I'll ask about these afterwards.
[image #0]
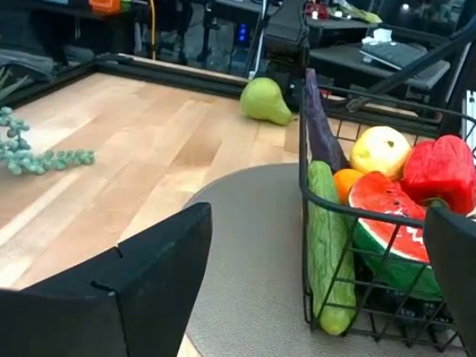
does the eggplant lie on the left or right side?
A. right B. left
A
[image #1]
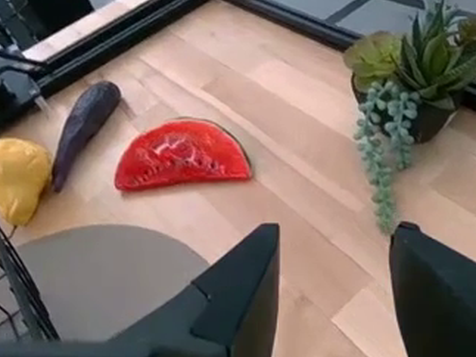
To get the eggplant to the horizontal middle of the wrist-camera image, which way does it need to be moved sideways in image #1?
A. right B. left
A
